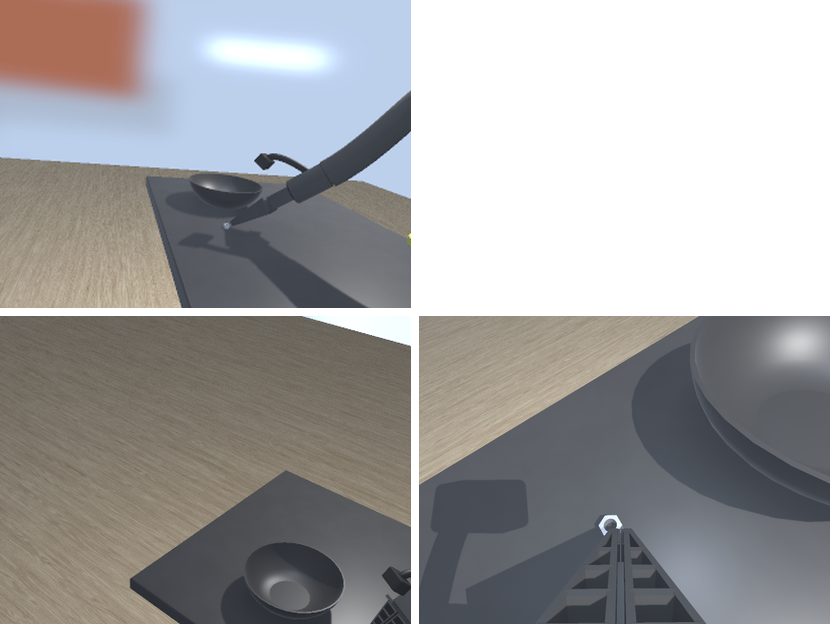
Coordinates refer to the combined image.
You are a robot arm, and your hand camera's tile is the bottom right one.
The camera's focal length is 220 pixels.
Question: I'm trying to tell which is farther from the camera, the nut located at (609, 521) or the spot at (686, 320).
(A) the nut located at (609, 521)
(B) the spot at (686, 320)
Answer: (B)

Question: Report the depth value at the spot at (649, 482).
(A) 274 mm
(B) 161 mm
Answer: (B)

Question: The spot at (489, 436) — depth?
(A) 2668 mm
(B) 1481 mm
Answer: (B)

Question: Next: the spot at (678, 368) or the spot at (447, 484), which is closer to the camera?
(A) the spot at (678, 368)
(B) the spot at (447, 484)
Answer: (B)

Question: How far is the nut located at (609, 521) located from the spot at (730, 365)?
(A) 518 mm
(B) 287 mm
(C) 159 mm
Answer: (C)

